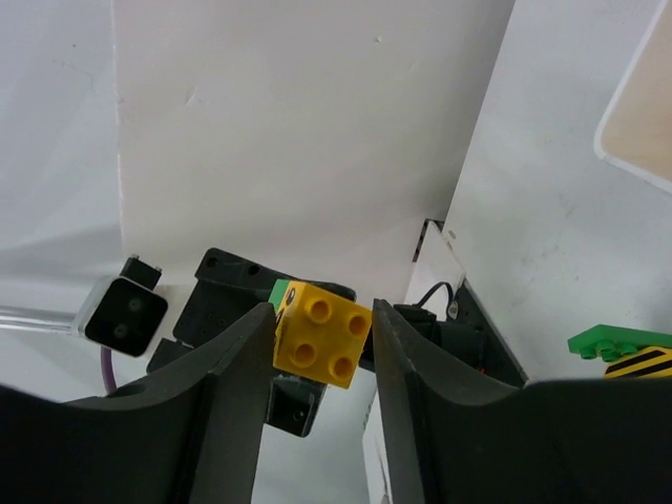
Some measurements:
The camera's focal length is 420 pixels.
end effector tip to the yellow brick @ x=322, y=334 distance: 1.0 centimeters.
